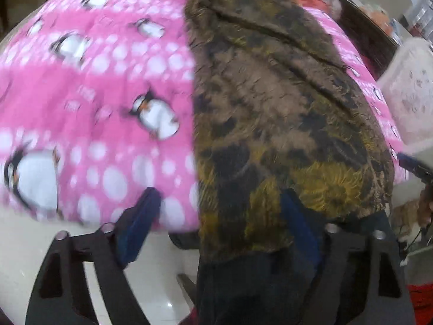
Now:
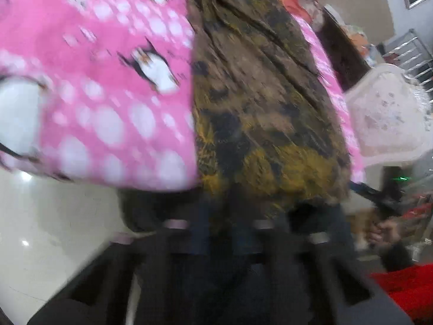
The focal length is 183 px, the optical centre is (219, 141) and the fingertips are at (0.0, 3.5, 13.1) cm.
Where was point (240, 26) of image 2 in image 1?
[248, 38]
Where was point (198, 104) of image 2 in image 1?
[199, 145]
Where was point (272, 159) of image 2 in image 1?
[286, 187]
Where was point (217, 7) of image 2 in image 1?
[220, 24]
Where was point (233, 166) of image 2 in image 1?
[238, 204]
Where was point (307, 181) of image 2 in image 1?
[330, 202]
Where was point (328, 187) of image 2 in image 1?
[360, 200]
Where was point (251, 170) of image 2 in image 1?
[258, 205]
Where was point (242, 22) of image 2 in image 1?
[251, 32]
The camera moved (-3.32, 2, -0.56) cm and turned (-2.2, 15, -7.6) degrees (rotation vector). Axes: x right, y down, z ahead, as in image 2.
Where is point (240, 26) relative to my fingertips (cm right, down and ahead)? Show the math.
Same point in image 1: (248, 38)
Lens distortion: large, but it mostly cancels out here
With the camera's turn undone = (248, 38) rotated by (2.2, -15, 7.6) degrees = (214, 32)
Shift in x = 214 − 240 = -26 px
Pixels from centre = 214 − 219 = -5 px
Depth = (focal length × move right − pixels from centre × move ahead) / shift = (183 × (-3.32) − (-5) × (-0.56)) / (-26) = (-607.56 − 2.8) / (-26) = -610.36 / (-26) = 23.5 cm
Right of the camera ≈ 3.1 cm
Down from the camera ≈ -17.3 cm
From the fingertips = (right, down, depth) − fingertips = (3.1, -17.3, 23.5) − (0.0, 3.5, 13.1) = (3.1, -20.8, 10.4) cm
Between the fingers? no
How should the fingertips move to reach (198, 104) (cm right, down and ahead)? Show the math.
Same point in image 1: (199, 145)
Lens distortion: small
With the camera's turn undone = (199, 145) rotated by (2.2, -15, 7.6) degrees = (148, 132)
Shift in x = 148 − 198 = -50 px
Pixels from centre = 148 − 219 = -71 px
Depth = (focal length × move right − pixels from centre × move ahead) / shift = (183 × (-3.32) − (-71) × (-0.56)) / (-50) = (-607.56 − 39.76) / (-50) = -647.32 / (-50) = 12.9 cm
Right of the camera = (x − centre x) × depth / focal length = (198 − 219) × 12.9 / 183 = -1.5 cm
Down from the camera = (y − centre y) × depth / focal length = (104 − 141) × 12.9 / 183 = -2.6 cm
From the fingertips = (right, down, depth) − fingertips = (-1.5, -2.6, 12.9) − (0.0, 3.5, 13.1) = (-1.5, -6.1, -0.2) cm
Between the fingers? no
